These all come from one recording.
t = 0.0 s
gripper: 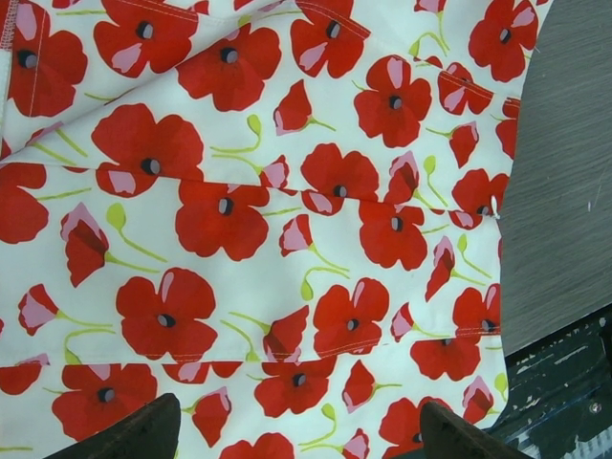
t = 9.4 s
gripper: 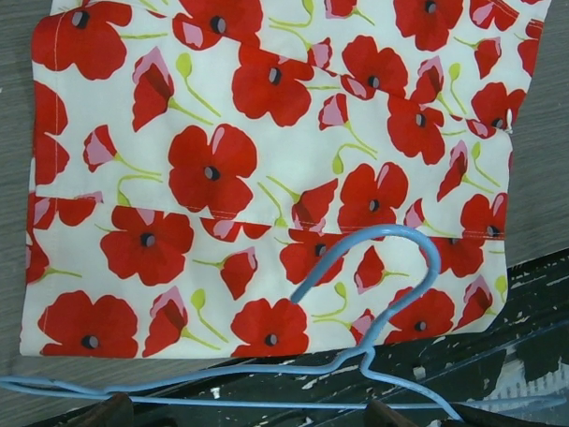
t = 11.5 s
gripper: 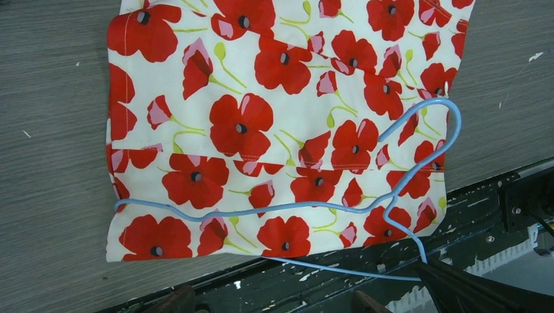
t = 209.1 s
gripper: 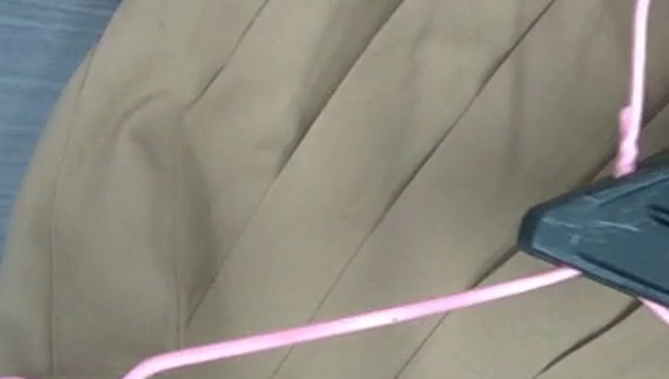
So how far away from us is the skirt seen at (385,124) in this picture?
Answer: approximately 14.2 in
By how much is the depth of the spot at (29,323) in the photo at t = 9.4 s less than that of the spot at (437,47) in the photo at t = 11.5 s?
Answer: 4.8 in
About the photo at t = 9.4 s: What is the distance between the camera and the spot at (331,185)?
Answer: approximately 12.4 in
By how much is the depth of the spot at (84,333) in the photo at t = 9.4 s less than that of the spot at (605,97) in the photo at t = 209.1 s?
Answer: 3.9 in
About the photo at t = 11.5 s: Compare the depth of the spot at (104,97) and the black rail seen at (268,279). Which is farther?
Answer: the black rail seen at (268,279)
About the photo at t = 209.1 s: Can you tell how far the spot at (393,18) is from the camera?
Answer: approximately 13.7 in
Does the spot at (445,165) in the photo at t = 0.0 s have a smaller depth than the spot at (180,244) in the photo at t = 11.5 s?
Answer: no
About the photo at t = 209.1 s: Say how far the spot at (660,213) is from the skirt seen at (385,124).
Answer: approximately 6.2 in
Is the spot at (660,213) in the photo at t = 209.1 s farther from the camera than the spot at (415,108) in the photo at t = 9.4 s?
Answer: no
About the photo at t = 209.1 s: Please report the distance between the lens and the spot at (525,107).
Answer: approximately 14.2 in
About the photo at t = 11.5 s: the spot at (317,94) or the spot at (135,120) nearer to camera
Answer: the spot at (135,120)
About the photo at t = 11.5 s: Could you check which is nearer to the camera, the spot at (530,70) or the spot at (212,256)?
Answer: the spot at (212,256)
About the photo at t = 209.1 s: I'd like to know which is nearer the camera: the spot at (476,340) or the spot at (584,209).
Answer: the spot at (584,209)
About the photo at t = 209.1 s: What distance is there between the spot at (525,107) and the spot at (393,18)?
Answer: approximately 2.8 in
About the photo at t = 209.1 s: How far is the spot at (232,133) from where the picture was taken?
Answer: approximately 14.1 in
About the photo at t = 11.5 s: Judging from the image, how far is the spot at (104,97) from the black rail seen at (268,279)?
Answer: approximately 10.1 in
